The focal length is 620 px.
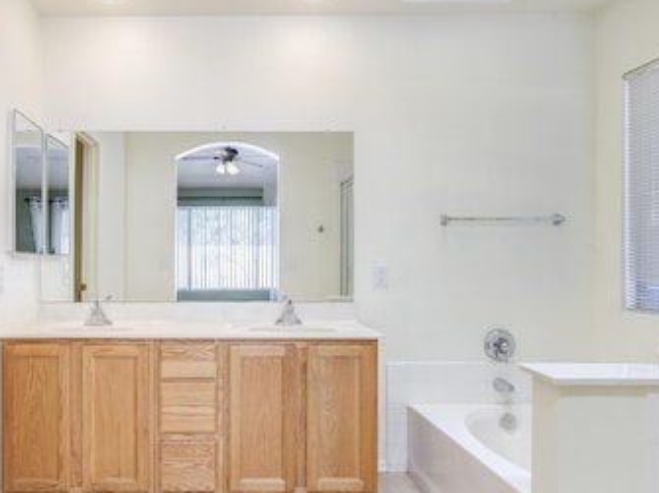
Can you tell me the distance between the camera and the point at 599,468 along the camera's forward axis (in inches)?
68.9

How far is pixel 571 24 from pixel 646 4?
0.43 meters

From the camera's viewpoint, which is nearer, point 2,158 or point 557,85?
point 2,158

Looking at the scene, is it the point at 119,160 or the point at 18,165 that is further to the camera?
the point at 119,160

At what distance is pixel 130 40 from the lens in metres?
3.27

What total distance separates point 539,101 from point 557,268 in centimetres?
92

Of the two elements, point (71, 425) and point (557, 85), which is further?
point (557, 85)

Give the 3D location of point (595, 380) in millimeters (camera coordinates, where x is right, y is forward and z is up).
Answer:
(673, 1733, -349)

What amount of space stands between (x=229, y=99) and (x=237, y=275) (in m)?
0.98

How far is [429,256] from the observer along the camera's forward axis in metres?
3.53

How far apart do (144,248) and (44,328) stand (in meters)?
0.74

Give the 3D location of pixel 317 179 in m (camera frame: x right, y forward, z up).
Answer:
(-0.08, 3.47, 0.37)

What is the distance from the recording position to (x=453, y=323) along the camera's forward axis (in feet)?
11.6

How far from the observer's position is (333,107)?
11.4 ft

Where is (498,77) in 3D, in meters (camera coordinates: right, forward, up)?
(0.90, 3.59, 0.93)

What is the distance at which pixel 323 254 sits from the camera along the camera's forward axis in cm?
345

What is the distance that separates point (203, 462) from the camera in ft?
9.01

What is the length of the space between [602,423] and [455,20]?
248 centimetres

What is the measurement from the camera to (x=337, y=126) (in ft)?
11.4

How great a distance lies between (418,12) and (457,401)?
83.9 inches

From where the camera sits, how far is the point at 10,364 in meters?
2.60
